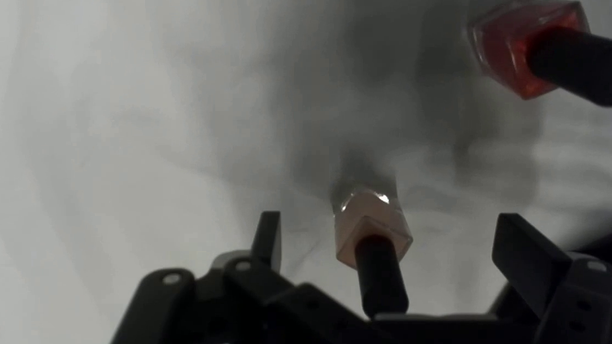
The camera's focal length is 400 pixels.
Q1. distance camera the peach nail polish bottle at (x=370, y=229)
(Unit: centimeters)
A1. 17.9 centimetres

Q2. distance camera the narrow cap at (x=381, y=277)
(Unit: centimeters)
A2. 15.6 centimetres

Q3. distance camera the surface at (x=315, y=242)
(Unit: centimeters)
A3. 23.0 centimetres

